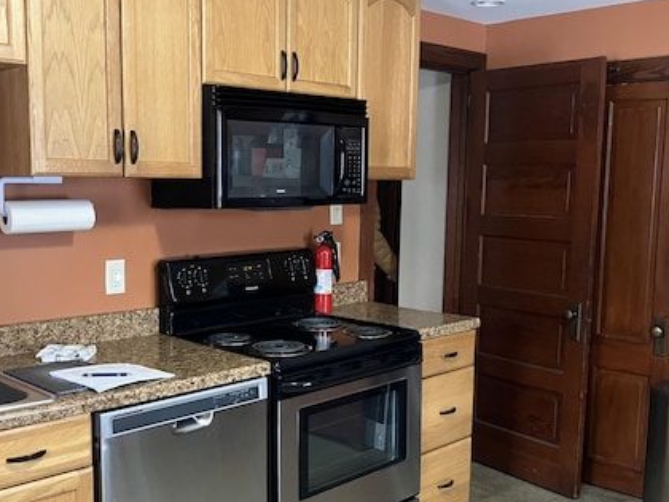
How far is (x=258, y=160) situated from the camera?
2.84 meters

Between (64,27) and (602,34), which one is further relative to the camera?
(602,34)

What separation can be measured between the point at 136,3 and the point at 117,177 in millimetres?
540

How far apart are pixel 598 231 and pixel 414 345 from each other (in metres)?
1.34

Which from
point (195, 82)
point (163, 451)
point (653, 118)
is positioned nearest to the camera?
point (163, 451)

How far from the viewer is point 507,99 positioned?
4079 millimetres

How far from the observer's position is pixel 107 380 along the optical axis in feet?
7.28

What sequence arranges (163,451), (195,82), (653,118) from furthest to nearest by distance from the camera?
(653,118), (195,82), (163,451)

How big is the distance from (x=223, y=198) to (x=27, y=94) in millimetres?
712

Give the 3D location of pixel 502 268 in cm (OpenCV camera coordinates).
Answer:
(83, 9, 415)

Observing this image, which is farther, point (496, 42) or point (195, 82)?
point (496, 42)

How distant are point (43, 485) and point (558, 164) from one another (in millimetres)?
2746

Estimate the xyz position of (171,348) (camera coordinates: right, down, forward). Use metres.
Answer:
(-0.55, 0.33, 2.71)

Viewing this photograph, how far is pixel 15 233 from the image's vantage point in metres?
2.48

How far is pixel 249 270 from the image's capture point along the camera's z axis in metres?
3.19

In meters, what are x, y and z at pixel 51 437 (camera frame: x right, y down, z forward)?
(-0.71, 0.47, 2.01)

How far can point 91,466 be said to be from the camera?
6.91ft

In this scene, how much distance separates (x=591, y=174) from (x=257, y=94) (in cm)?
168

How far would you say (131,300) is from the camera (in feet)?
9.51

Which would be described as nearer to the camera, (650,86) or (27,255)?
(27,255)

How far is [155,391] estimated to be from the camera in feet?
7.22

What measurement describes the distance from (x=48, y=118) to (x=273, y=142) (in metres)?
0.83

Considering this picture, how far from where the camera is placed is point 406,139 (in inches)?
137
